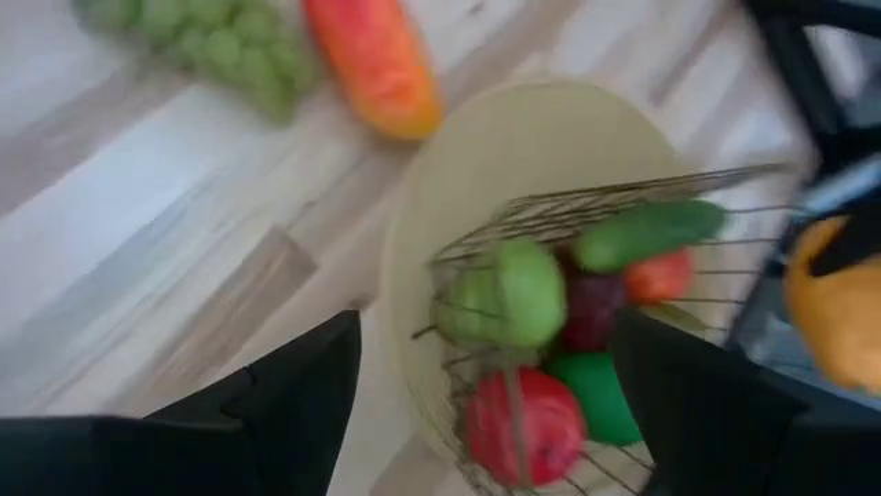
Question: How wide does the hand have to open to take the green apple located at (500, 307)? A rough figure will do.
Answer: around 8 centimetres

Question: i need the depth for the green apple located at (500, 307)
A rough figure will do.
Answer: around 29 centimetres

